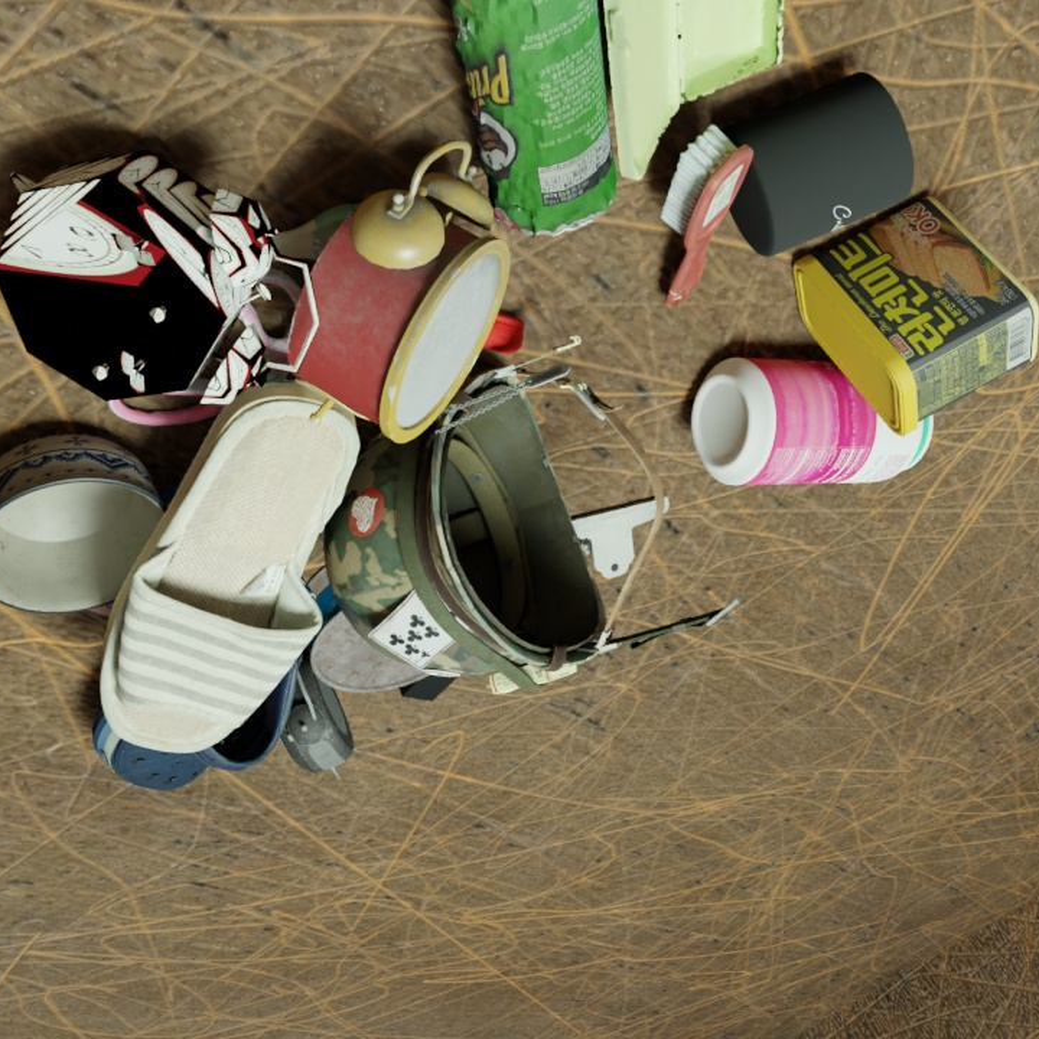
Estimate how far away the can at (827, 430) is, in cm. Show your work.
Edge pixels: (690, 421), (933, 421)
Physical size ~ 17.4 cm
Size in the image = 933 - 690 = 243 px
Focal length ~ 1320 px
Distance from the camera = focal length * physical size / size in the image = 1320 * 17.4 / 243 = 94.5 cm
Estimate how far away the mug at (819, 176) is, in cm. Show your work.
Edge pixels: (730, 210), (908, 133)
Physical size ~ 11.4 cm
Size in the image = sqrt((908 - 730)**2 + (210 - 133)**2) = 194 px
Distance from the camera = focal length * physical size / size in the image = 1320 * 11.4 / 194 = 77.6 cm
